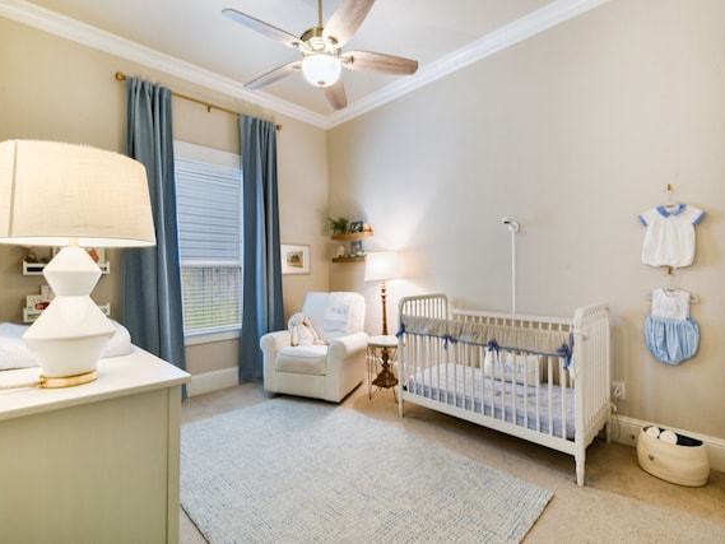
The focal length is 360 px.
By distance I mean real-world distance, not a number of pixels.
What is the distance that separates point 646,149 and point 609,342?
3.90ft

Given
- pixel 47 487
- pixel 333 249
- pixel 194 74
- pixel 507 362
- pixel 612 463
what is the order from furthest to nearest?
pixel 333 249 → pixel 194 74 → pixel 507 362 → pixel 612 463 → pixel 47 487

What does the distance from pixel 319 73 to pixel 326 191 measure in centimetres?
235

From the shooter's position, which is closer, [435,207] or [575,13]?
[575,13]

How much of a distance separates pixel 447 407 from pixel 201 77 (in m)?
3.51

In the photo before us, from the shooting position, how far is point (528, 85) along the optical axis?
2694mm

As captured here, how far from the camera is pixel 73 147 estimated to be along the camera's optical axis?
2.85 feet

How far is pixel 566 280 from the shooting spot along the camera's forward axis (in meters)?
2.52

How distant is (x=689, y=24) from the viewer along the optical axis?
6.78 feet

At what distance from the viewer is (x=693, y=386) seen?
208 centimetres

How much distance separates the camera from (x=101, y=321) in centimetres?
101

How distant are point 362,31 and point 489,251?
1.95 metres

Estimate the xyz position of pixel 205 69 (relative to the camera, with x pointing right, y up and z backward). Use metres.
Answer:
(-1.44, 1.85, -3.25)

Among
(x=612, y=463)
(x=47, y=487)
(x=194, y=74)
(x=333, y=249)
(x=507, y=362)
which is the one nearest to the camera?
(x=47, y=487)

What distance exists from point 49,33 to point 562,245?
13.0 feet

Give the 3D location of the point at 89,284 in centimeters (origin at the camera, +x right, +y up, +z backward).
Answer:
(-78, -4, -101)

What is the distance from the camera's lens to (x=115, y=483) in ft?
3.12

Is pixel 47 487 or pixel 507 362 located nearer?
pixel 47 487

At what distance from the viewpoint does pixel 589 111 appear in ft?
7.91

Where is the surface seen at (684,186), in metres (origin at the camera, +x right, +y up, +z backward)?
(1.83, 0.49, -2.09)

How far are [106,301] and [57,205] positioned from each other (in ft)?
7.59

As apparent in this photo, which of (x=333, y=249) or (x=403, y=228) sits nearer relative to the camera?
(x=403, y=228)

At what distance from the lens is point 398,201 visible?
360 centimetres
